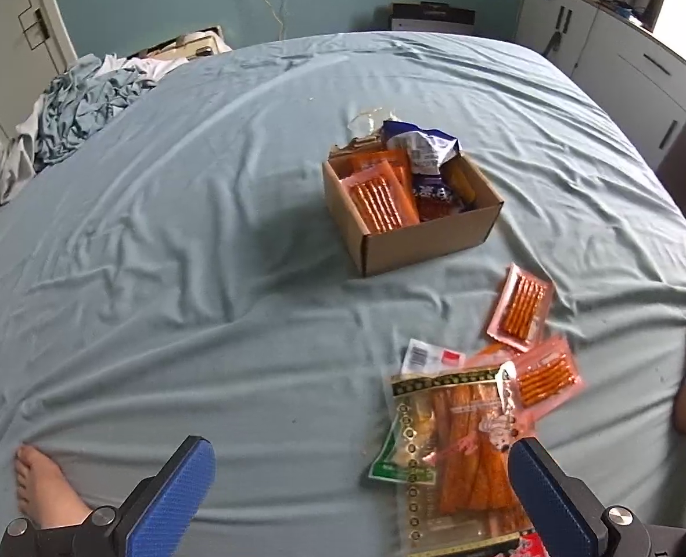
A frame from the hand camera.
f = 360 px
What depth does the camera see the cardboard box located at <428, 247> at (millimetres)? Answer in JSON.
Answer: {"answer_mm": 404}
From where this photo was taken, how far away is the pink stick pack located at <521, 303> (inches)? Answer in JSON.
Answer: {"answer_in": 15.4}
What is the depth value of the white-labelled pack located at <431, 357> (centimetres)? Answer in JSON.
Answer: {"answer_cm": 36.0}
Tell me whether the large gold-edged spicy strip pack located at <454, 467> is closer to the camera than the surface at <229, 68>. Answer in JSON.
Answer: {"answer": true}
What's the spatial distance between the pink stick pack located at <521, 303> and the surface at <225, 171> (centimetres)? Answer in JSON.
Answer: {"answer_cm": 46.7}
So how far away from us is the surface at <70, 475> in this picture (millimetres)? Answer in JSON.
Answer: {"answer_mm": 290}
